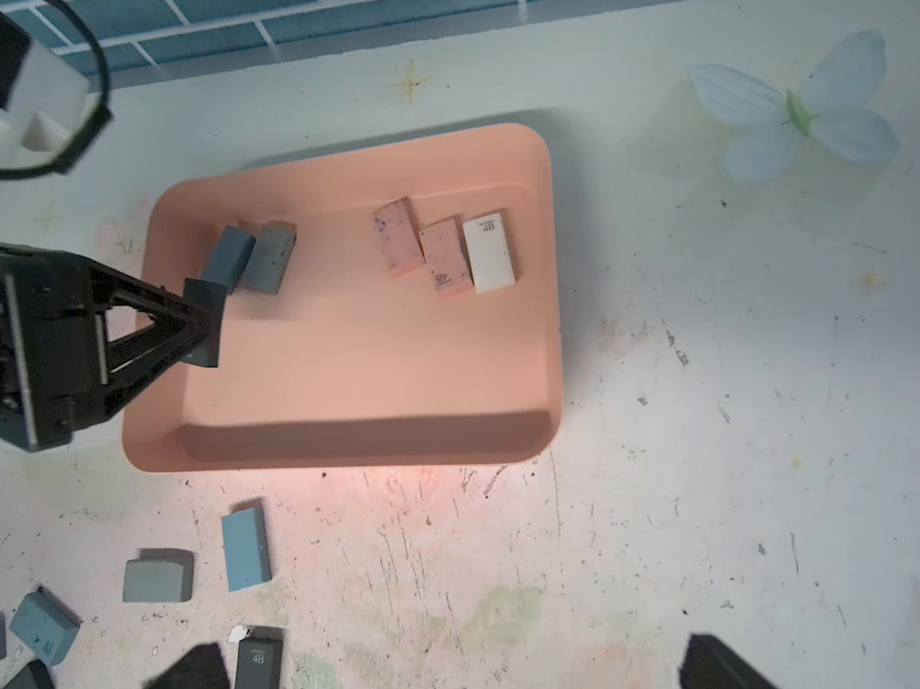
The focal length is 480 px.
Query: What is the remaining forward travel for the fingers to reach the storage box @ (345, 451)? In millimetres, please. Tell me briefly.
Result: Approximately 196mm.
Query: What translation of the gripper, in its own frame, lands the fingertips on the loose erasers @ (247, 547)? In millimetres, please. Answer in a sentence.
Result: You'd move 124mm to the left, 132mm down and 164mm forward.
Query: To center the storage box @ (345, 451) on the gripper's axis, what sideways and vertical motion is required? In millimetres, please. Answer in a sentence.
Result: To center the storage box @ (345, 451) on the tool axis, the gripper moves 64mm to the left and 85mm down.
